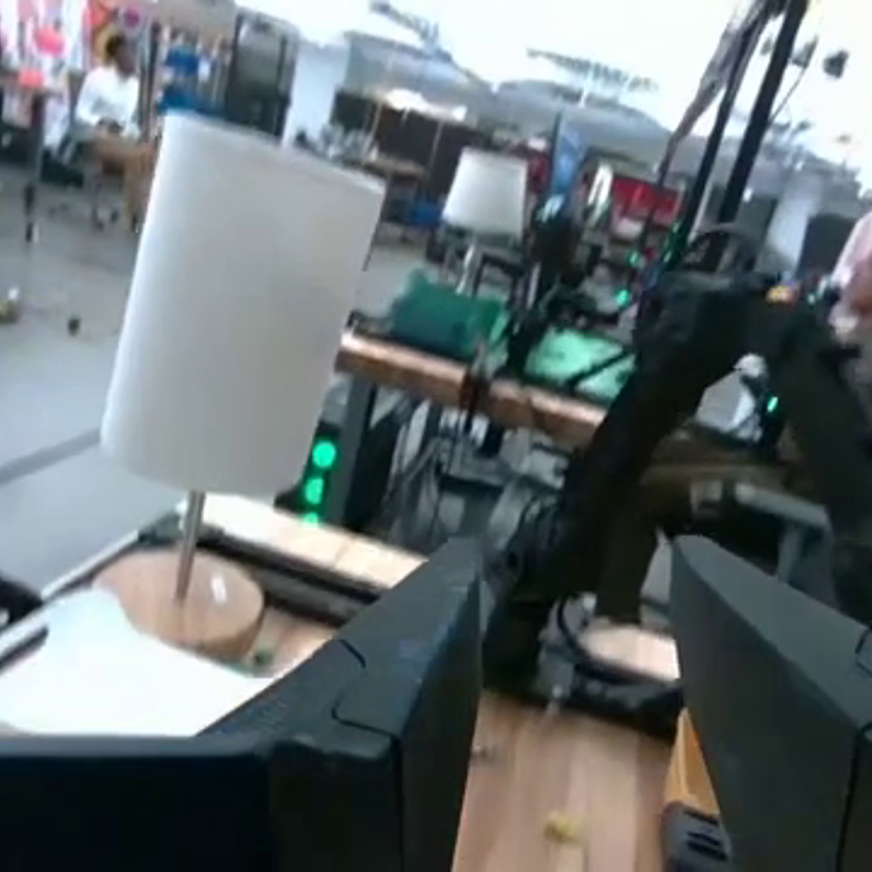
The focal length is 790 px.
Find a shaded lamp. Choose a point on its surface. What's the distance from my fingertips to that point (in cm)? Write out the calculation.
Where the fingertips would meet: at (584, 579), depth: about 11.0 cm
Shaded lamp: at (260, 216), depth: about 51.3 cm
Forward = object depth - fingertip depth = 51.3 - 11.0 = 40.3 cm
Right of the fingertips: about -17.5 cm
Down from the fingertips: about -16.7 cm
Straight-line distance = sqrt(forward^2 + right^2 + down^2) = sqrt(40.3^2 + (-17.5)^2 + (-16.7)^2) = 47.0 cm
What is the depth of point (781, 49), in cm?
160.5
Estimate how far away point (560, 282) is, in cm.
181.3
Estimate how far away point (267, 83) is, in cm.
524.7
